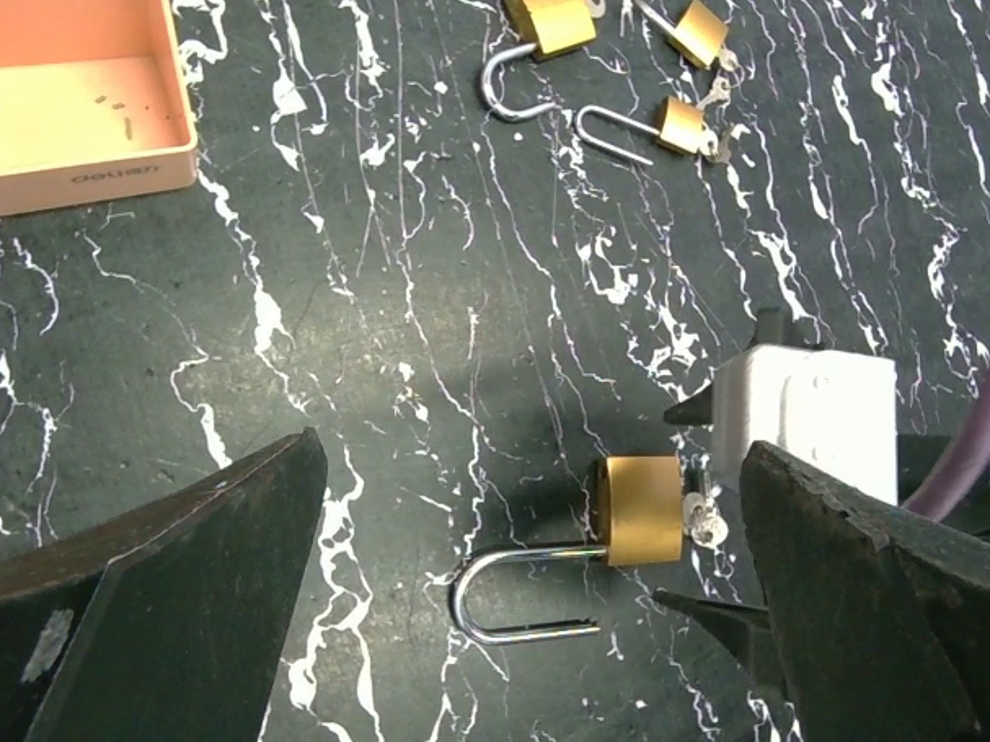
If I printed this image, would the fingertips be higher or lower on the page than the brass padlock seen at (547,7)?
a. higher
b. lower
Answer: b. lower
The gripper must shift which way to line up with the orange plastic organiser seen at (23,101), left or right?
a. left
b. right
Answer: a. left
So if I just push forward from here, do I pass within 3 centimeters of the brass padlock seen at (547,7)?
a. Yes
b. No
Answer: b. No
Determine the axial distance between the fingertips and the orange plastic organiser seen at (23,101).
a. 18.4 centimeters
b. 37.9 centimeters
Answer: a. 18.4 centimeters
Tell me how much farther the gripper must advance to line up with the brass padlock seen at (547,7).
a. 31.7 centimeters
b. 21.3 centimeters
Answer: a. 31.7 centimeters
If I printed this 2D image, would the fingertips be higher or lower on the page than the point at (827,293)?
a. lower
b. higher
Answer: a. lower
